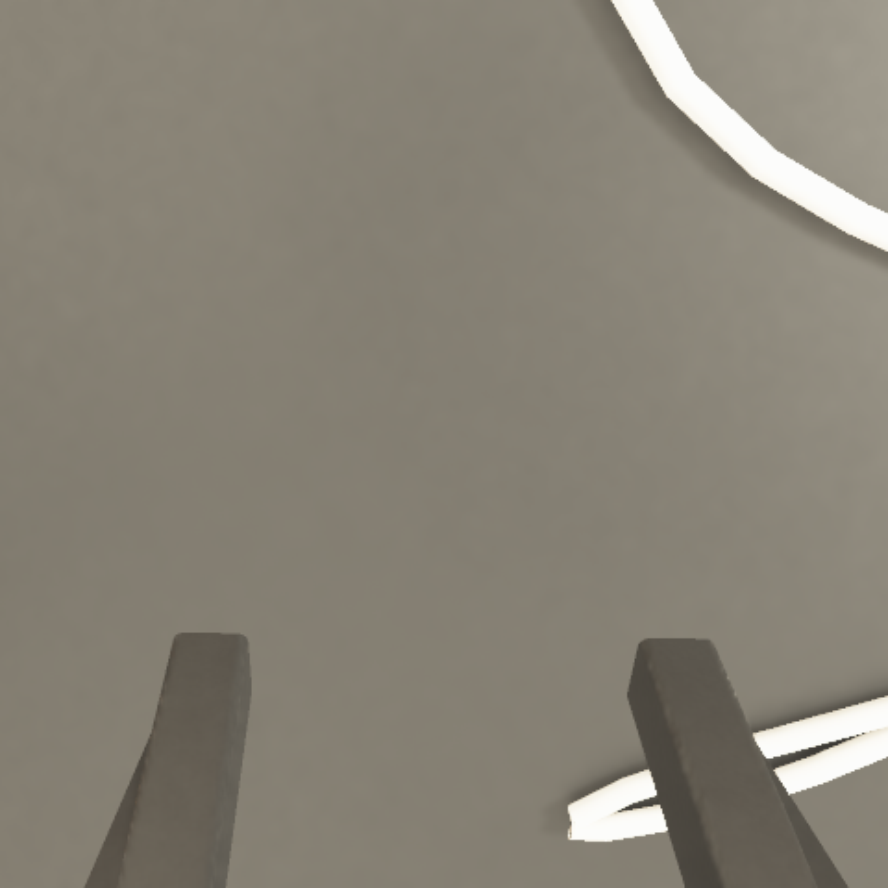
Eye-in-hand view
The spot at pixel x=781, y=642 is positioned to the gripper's right.
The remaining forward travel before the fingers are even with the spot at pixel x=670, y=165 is 10.9 cm.
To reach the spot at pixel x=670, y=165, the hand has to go right.
